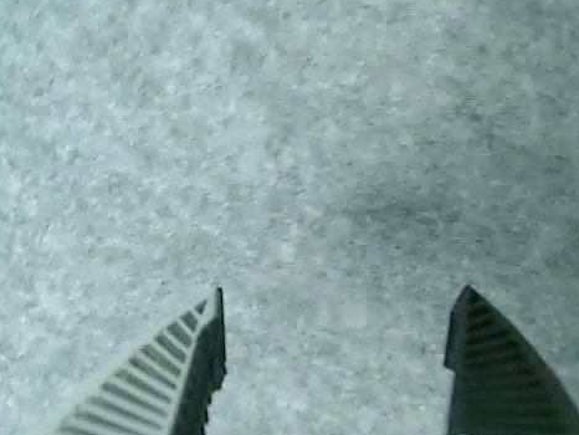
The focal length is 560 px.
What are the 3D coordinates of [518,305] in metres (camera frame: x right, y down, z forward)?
(0.070, 0.027, 0.176)

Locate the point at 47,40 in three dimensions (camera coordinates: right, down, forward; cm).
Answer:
(-6.9, -5.0, 15.8)

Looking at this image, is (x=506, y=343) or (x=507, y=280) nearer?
(x=506, y=343)

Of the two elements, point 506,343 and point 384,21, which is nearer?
point 506,343

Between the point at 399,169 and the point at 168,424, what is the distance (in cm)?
10.6

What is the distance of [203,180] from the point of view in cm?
16.7

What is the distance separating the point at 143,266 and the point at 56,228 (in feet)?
0.094

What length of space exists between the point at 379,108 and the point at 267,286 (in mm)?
63

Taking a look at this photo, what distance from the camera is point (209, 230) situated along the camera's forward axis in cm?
17.0

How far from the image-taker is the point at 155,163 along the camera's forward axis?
166 mm

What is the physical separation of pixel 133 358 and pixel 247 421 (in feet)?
0.308

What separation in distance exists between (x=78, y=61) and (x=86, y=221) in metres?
0.047

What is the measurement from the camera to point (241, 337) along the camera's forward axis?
0.177 meters

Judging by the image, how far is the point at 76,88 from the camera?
161mm

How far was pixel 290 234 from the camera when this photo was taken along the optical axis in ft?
0.561

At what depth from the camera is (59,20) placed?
0.514ft

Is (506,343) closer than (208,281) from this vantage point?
Yes

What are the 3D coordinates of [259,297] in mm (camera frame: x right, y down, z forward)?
(-9, 25, 174)

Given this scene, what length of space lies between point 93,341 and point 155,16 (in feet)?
0.328

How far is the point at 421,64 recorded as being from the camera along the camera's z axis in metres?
0.160

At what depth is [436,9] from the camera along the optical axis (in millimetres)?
156
